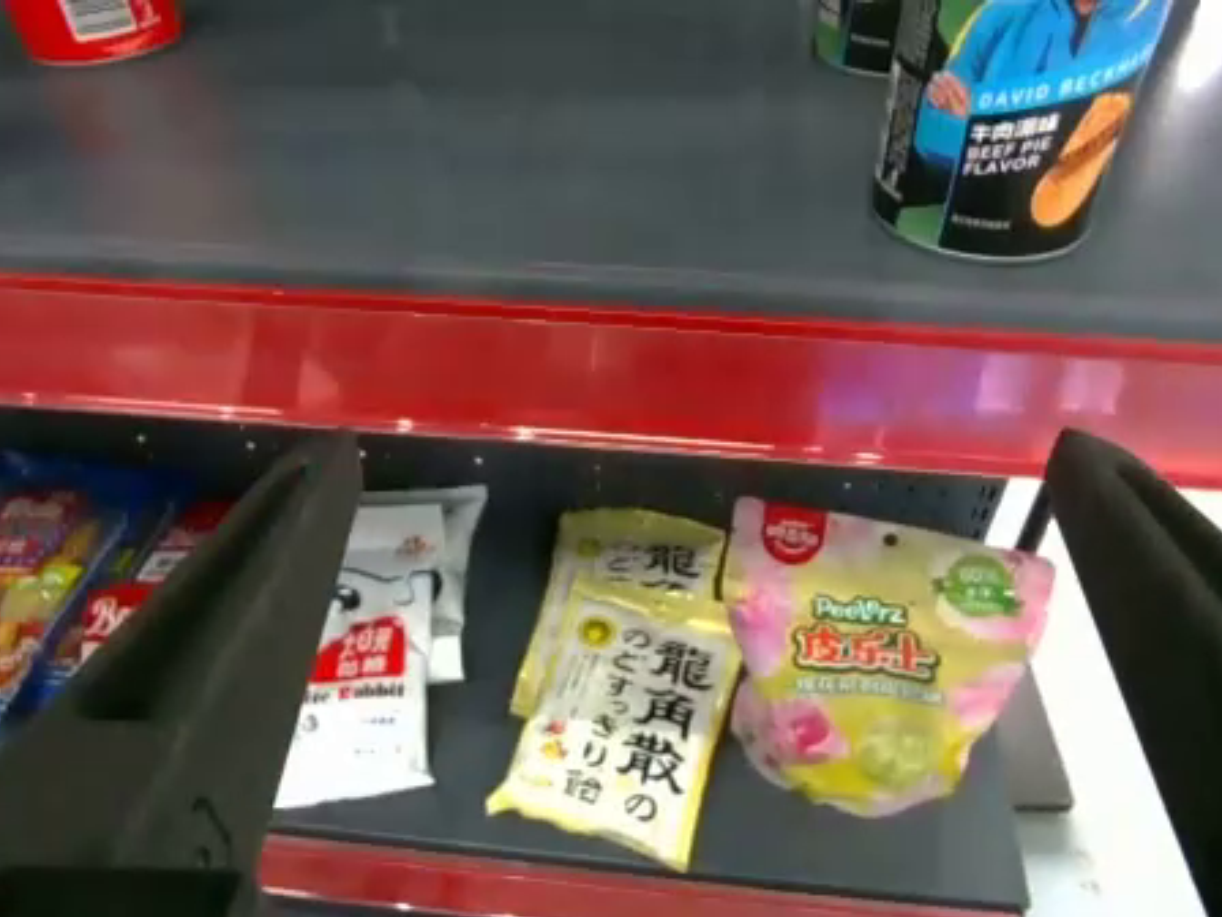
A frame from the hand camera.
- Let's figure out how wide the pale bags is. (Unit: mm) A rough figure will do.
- 121 millimeters
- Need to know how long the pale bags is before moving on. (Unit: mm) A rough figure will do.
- 180 millimeters
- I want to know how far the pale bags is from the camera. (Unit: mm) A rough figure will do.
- 618 millimeters
